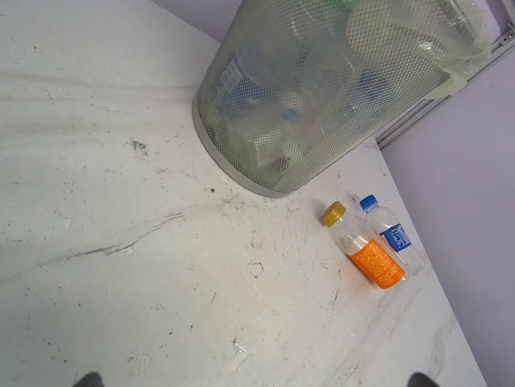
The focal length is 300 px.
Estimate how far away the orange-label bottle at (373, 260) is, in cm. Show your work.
True size ≈ 7.5 cm
Endpoints: (362, 248), (395, 283)
Apparent size = √((395 − 362)² + (283 − 248)²) = 48 px
Distance from the camera = focal length × true size / apparent size = 300 × 7.5 / 48 = 46.9 cm
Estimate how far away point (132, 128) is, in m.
0.35
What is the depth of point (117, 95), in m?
0.36
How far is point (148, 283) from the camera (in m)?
0.28
